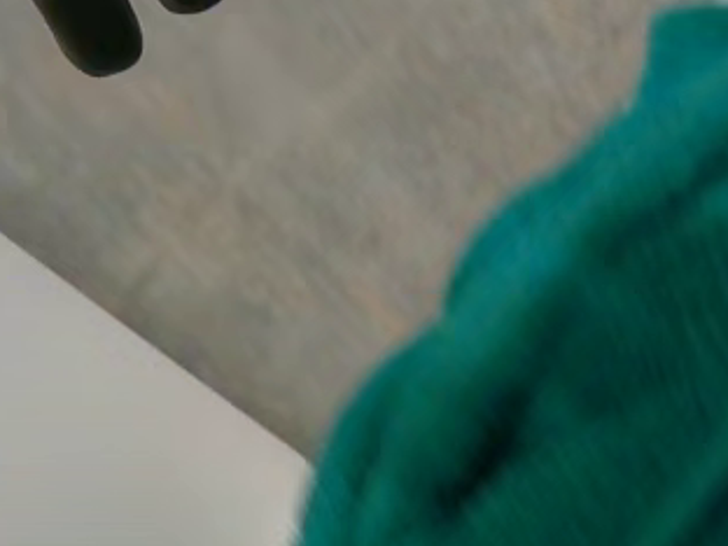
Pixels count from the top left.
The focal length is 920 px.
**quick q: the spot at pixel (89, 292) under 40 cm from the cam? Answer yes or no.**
no

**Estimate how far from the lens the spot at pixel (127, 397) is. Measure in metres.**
I'd estimate 0.427 m.

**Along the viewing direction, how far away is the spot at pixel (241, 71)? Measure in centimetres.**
Depth: 47.8 cm.

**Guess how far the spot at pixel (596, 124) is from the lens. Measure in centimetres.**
The camera is 49.8 cm from the spot at pixel (596, 124).

